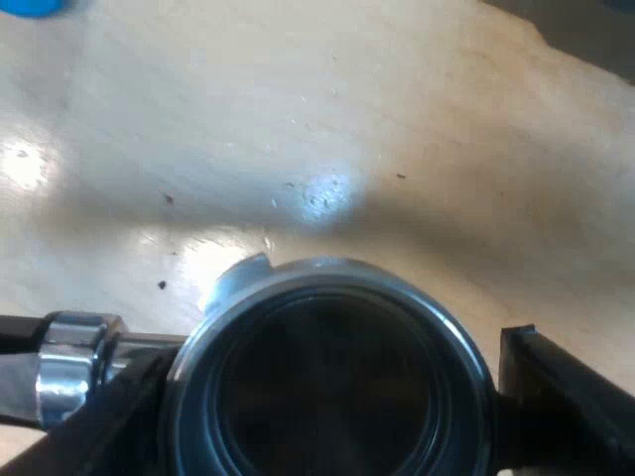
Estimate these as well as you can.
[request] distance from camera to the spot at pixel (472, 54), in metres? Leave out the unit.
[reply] 0.242
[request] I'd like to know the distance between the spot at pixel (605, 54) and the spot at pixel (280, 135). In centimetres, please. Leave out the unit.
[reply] 13.1
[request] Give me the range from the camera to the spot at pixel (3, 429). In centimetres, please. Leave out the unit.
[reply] 29.4
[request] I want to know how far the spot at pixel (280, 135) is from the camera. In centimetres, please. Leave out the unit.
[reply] 25.7
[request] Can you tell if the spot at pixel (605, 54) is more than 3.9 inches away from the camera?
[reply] yes
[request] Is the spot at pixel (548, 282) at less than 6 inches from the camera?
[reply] no
